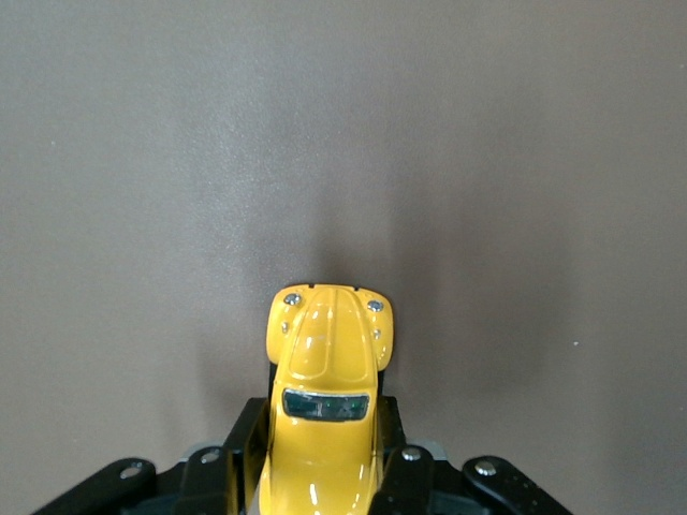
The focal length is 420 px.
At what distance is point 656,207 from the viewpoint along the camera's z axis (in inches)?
6.48

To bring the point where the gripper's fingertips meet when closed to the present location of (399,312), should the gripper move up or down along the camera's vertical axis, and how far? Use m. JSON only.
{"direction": "up", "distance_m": 0.042}

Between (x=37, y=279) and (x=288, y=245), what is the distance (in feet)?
0.324

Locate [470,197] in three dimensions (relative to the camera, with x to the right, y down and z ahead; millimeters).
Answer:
(48, -25, 162)

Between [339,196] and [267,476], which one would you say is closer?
[267,476]

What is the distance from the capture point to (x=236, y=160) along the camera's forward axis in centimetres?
15.8

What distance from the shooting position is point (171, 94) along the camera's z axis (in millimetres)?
155

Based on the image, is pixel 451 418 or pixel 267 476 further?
pixel 451 418

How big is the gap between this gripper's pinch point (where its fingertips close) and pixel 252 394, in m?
0.029

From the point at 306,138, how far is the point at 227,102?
33 millimetres

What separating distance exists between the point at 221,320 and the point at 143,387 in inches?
1.67

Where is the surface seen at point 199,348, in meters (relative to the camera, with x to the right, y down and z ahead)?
(-0.059, 0.034, 0.165)

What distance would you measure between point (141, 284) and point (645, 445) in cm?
21.8

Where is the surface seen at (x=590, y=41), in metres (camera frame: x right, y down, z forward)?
(0.093, -0.084, 0.157)

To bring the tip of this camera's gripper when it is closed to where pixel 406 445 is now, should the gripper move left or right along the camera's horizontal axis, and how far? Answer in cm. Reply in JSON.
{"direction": "right", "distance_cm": 2.8}

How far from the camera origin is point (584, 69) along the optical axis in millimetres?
158

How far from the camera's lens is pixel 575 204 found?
0.536 ft

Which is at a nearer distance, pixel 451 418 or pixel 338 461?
pixel 338 461

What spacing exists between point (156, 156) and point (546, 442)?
195 mm

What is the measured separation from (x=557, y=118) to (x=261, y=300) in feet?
0.444

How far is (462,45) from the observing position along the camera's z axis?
156 millimetres

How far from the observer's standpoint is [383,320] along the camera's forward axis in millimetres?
150

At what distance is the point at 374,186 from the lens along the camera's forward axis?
0.527ft

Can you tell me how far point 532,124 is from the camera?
0.525 ft

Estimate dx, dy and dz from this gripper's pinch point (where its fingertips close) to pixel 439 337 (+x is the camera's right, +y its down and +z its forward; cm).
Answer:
(4.8, -3.2, 0.3)
